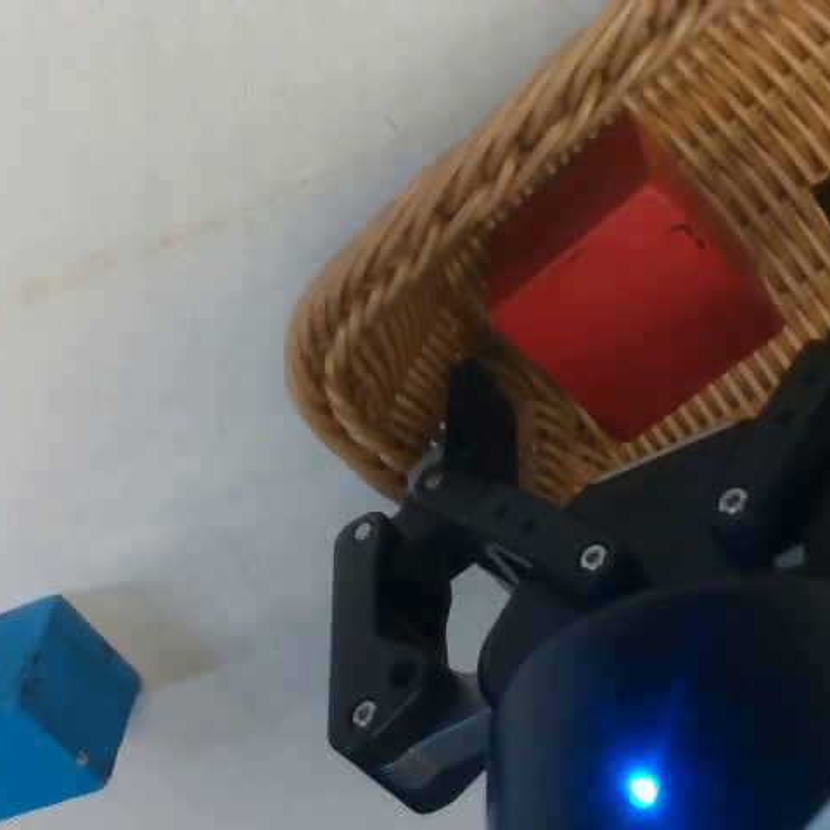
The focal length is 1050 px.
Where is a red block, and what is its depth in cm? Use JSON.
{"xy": [626, 286], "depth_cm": 23.1}
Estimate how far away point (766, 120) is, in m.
0.267
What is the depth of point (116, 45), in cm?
26.2
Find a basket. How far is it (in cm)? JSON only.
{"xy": [363, 334], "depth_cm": 24.7}
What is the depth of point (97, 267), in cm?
29.7
